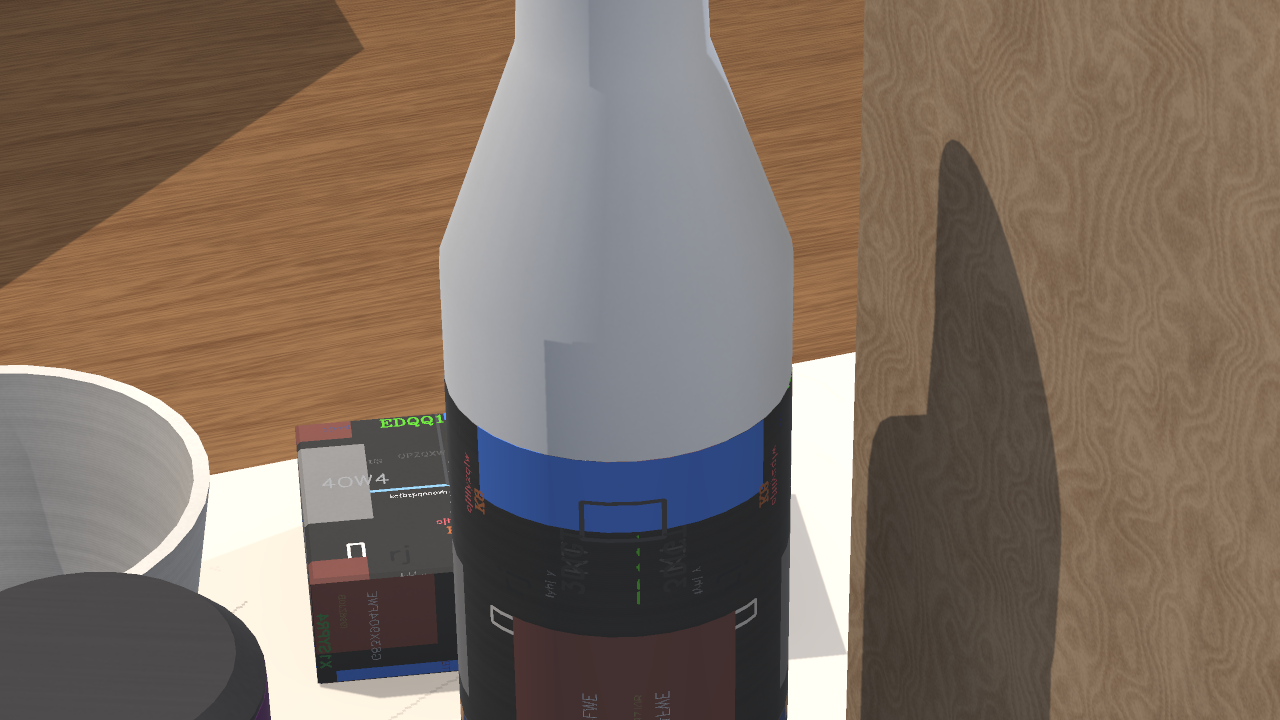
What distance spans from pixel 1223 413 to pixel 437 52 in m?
1.853

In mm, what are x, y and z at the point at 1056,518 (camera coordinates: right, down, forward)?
(68, 26, 546)

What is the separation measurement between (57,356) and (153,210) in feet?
0.590

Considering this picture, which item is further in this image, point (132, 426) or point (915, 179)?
point (132, 426)

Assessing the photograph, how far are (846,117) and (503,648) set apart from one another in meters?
1.664

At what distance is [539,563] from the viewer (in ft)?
1.864

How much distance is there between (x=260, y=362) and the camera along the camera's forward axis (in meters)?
1.971

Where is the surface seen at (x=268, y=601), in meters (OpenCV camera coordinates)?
(-0.080, 0.052, 0.718)

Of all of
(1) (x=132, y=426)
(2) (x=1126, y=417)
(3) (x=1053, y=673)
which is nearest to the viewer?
(2) (x=1126, y=417)

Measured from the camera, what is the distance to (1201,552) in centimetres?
50.5

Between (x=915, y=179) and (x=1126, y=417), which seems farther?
(x=915, y=179)

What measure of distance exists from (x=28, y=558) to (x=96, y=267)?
1425 mm

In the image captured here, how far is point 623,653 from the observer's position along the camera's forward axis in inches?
22.60

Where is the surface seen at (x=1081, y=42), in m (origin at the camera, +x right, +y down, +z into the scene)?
(0.066, -0.048, 0.503)

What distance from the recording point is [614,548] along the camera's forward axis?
1.846ft

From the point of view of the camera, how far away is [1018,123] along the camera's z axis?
527 mm

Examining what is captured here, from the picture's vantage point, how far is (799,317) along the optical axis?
2.007 meters

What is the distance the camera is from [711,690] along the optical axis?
58.4 centimetres

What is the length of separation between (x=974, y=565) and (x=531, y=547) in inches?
3.03

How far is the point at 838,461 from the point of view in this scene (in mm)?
762

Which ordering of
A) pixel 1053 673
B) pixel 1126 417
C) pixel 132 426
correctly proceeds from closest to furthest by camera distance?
1. pixel 1126 417
2. pixel 1053 673
3. pixel 132 426

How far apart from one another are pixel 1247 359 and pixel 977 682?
0.126 m
